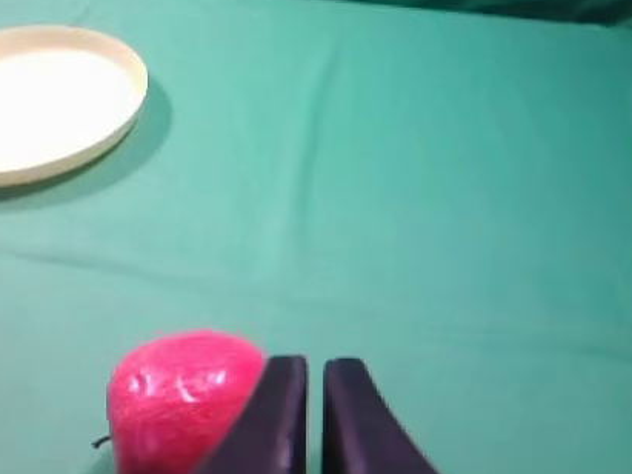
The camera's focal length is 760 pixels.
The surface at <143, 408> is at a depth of 30 centimetres.
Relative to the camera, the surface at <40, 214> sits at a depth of 48 centimetres.
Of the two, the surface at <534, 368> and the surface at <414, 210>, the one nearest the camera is the surface at <534, 368>.
